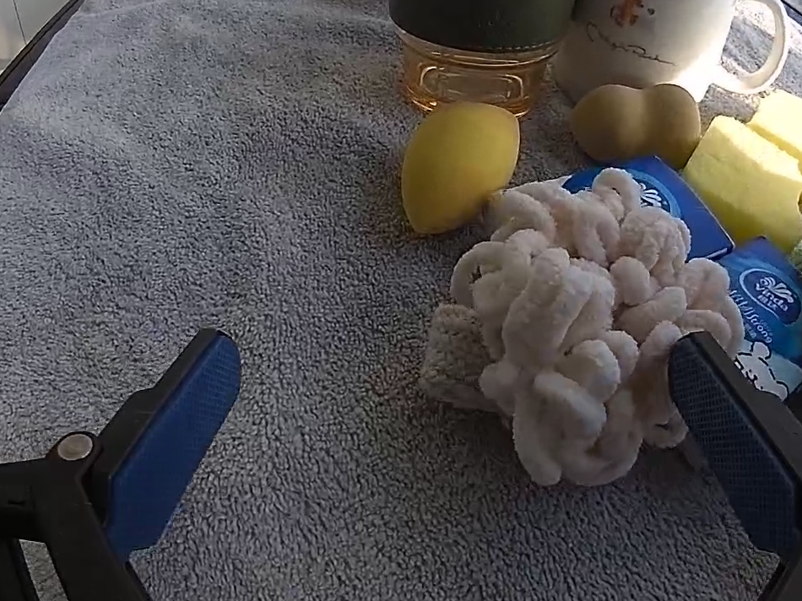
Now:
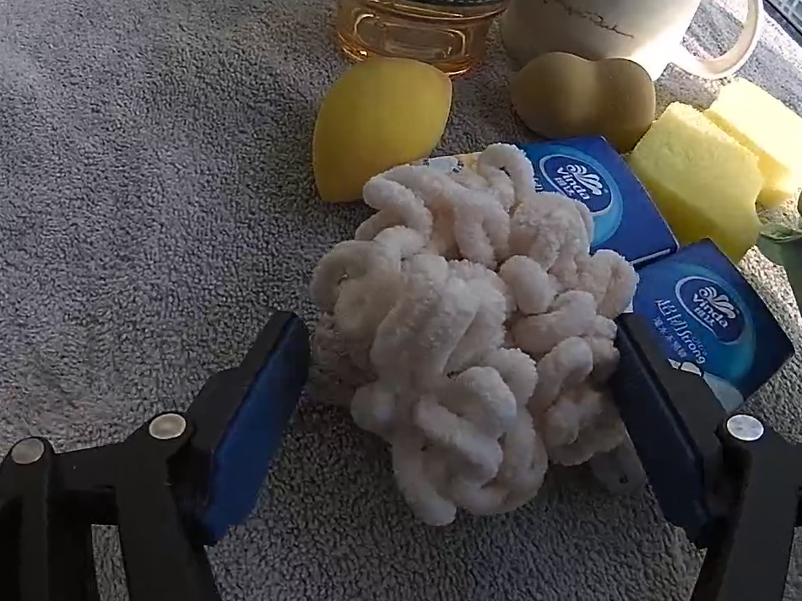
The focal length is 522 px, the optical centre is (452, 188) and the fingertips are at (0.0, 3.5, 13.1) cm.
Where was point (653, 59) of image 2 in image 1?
[695, 82]
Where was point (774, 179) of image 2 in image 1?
out of view
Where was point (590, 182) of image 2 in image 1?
[650, 197]
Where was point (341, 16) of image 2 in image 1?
[408, 71]
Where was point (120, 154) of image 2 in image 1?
[219, 206]
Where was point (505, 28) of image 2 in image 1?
[557, 68]
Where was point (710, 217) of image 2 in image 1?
[759, 218]
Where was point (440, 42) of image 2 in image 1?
[499, 88]
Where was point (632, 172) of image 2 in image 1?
[687, 185]
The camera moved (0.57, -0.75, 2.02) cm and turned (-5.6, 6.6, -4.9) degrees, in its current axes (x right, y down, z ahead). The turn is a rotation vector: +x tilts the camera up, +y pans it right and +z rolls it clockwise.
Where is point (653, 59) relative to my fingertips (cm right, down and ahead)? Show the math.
In image 1: (695, 82)
Lens distortion: too large to triangulate
Estimated depth ≈ 22.2 cm
Right of the camera ≈ 9.3 cm
Down from the camera ≈ -5.9 cm
Offset = (right, down, depth) - fingertips = (9.3, -5.9, 22.2) - (0.0, 3.5, 13.1) = (9.3, -9.4, 9.1) cm
If I closed now, would that point be between the fingertips? no
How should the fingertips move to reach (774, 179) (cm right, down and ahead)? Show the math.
In image 1: out of view, so can't triangulate
Estimated depth ≈ 20.4 cm
Right of the camera ≈ 14.6 cm
Down from the camera ≈ -0.4 cm
Offset = (right, down, depth) - fingertips = (14.6, -0.4, 20.4) - (0.0, 3.5, 13.1) = (14.6, -3.9, 7.3) cm
If I closed now, would that point be between the fingertips? no
